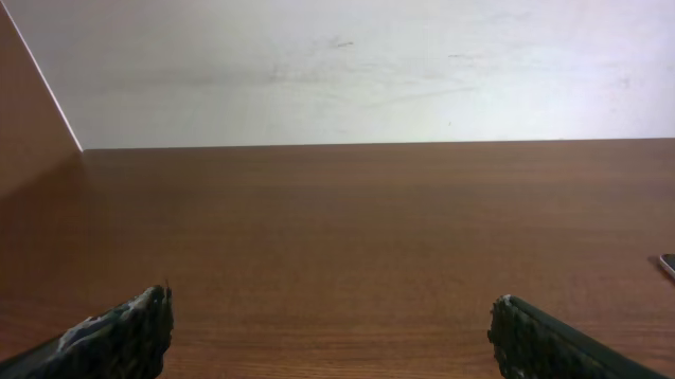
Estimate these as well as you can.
Comparing the spot at pixel (530,332) and the spot at pixel (31,52), the smaller distance from the camera belongs to the spot at pixel (530,332).
The estimated depth of the spot at pixel (352,124) from the camera is 60.8 centimeters.
Between the spot at pixel (155,305) and the spot at pixel (446,144), the one that lies farther from the camera is the spot at pixel (446,144).
Between the spot at pixel (295,284) and the spot at pixel (68,18), the one lying at greater depth is the spot at pixel (68,18).
